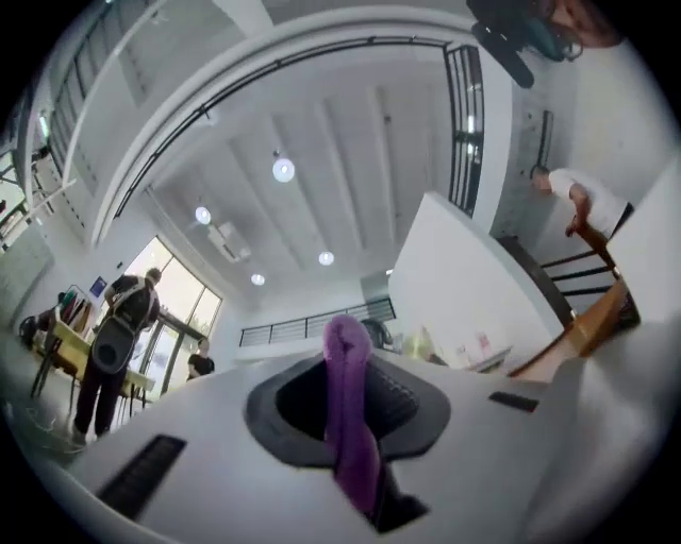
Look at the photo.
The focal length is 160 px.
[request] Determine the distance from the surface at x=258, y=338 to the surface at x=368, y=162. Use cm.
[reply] I get 672.0 cm.
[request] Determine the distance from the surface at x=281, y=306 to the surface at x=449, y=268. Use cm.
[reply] I get 570.1 cm.
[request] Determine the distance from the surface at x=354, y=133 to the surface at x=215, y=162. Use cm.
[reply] I get 388.9 cm.
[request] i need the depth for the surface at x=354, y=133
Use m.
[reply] Depth: 3.542 m.
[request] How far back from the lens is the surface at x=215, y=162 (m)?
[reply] That's 3.166 m.
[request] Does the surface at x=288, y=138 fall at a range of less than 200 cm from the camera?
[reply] No.
